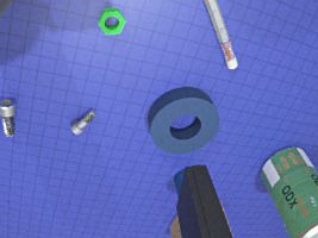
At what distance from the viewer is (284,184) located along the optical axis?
36.3 centimetres

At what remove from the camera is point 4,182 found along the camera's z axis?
1.175 ft

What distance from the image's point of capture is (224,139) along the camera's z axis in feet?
1.21

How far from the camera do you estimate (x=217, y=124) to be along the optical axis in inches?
12.90

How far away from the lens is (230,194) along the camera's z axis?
0.43 m

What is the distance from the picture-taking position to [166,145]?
33.3 centimetres

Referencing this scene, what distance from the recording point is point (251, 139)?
14.88 inches

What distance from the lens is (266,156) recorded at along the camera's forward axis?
40.1 cm

